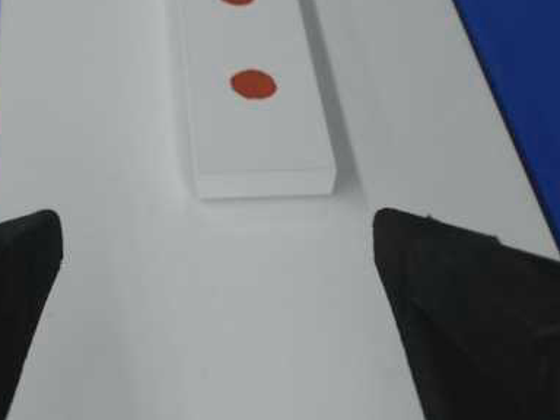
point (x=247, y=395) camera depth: 338 mm
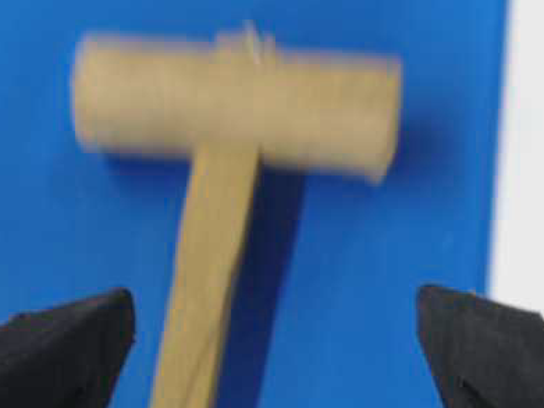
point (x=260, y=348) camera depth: 322 mm
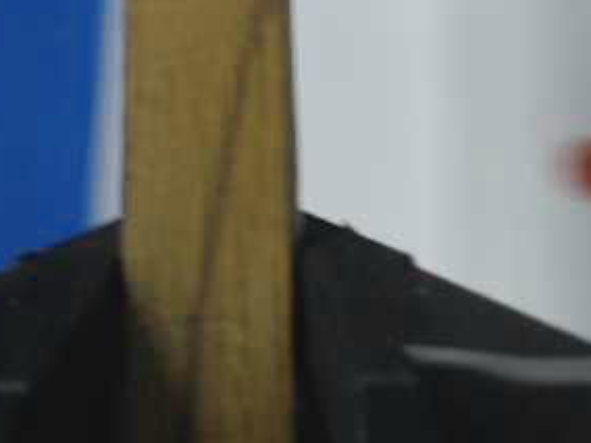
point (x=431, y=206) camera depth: 338 mm
